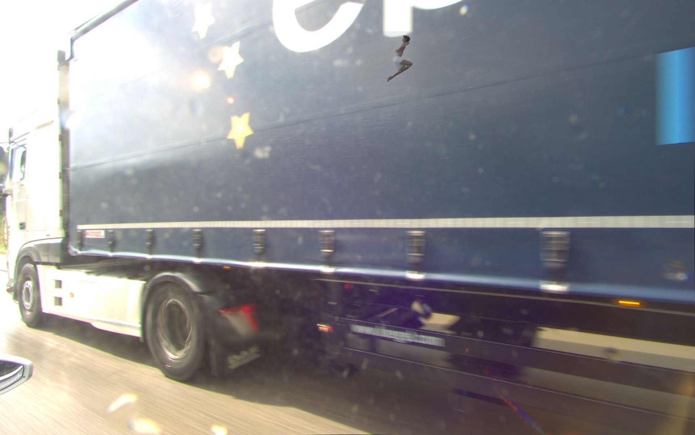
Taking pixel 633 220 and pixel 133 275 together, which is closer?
pixel 633 220

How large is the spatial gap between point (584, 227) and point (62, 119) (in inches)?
247

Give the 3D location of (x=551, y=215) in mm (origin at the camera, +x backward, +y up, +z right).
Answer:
(-1640, 38, 941)

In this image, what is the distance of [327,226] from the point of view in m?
2.39

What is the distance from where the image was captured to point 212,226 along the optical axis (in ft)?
10.3

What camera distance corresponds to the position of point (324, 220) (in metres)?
2.44

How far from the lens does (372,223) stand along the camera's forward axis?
2199 millimetres

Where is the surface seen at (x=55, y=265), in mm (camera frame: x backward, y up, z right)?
(-4977, -552, -4098)

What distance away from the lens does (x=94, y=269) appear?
4587 millimetres

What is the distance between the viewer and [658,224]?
151 centimetres

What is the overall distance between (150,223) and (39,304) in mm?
3171

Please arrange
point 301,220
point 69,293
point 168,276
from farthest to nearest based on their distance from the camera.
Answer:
point 69,293 > point 168,276 > point 301,220

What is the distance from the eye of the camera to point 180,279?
12.4 ft

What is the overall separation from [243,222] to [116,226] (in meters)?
2.12

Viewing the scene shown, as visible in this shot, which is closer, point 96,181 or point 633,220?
point 633,220

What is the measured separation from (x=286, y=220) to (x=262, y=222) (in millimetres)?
284

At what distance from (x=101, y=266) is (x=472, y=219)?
5.24m

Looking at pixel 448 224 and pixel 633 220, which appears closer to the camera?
pixel 633 220

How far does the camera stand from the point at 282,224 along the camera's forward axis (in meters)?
2.61

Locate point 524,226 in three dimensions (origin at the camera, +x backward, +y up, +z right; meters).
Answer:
(-1.76, -0.01, 0.87)

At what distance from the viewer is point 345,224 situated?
2312 millimetres

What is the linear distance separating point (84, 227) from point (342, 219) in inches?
178

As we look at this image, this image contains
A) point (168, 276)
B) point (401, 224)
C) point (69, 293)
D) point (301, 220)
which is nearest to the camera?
point (401, 224)
